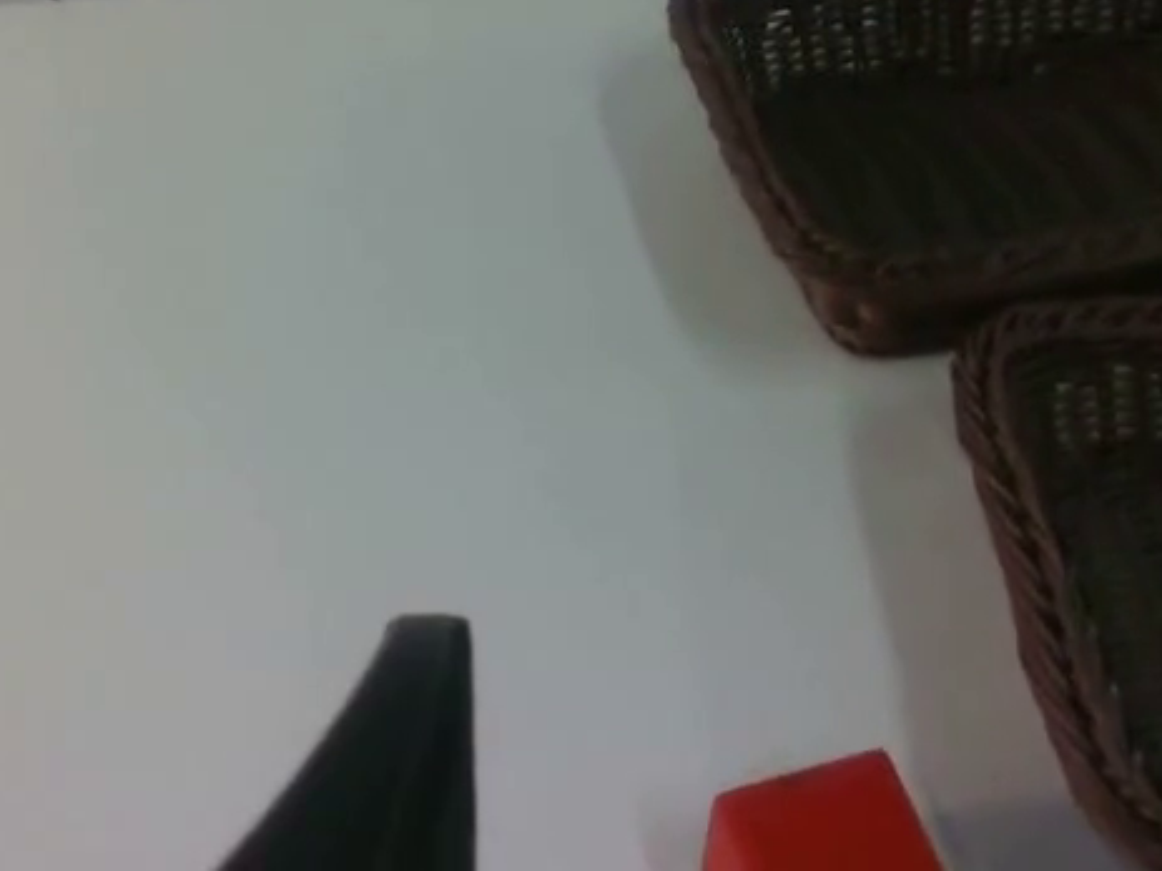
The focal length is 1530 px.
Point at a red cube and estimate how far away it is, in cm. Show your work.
Position in the image: (821, 822)
Edge pixels: (711, 809), (917, 809)
Span in the image = 917 - 711 = 206 px
Actual span ≈ 5.2 cm
Depth = focal length · actual span / span in the image = 1530 · 5.2 / 206 = 38.6 cm
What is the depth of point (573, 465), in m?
0.526
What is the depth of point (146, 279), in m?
0.585
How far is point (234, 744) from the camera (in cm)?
45.6
